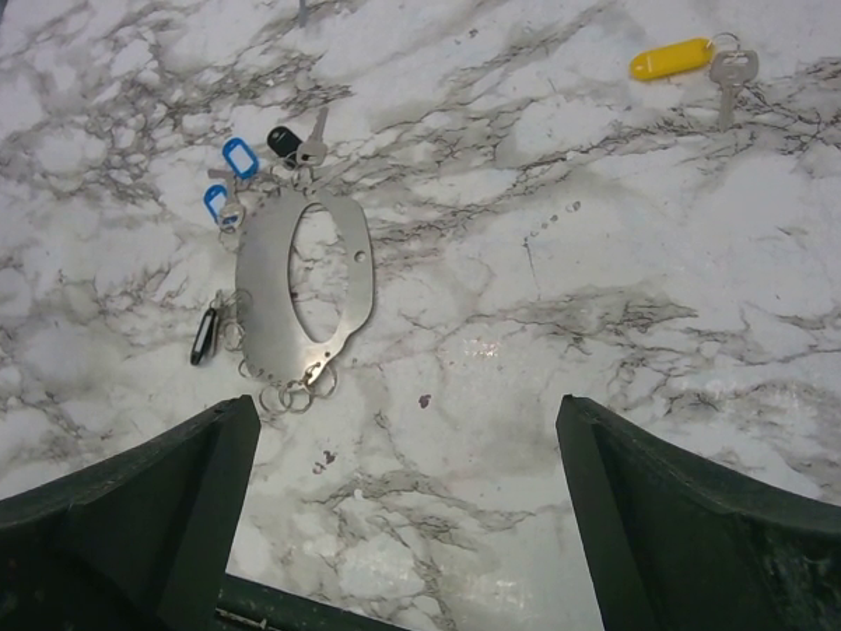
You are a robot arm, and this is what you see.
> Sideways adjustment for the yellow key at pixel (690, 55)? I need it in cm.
Close to 17.3 cm to the right.
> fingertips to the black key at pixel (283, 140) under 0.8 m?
yes
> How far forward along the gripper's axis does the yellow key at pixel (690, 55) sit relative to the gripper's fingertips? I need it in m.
About 0.273 m.
